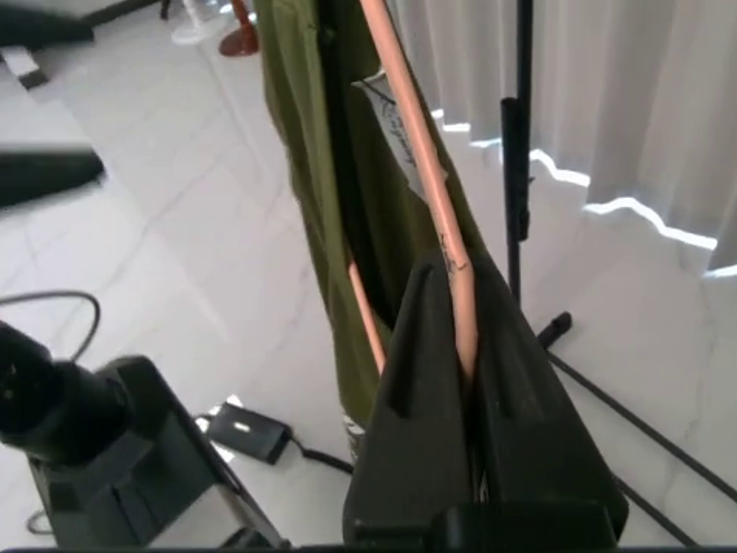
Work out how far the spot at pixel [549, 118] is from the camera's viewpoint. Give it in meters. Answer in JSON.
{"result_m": 1.56}
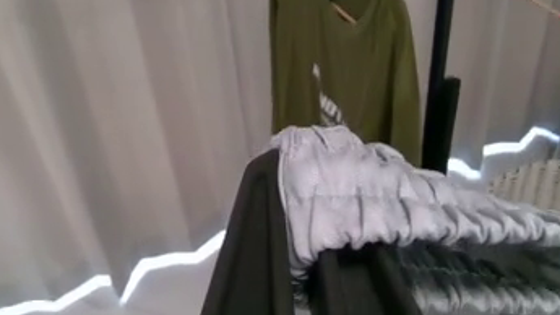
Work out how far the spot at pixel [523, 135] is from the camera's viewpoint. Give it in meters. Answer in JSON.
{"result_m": 1.98}
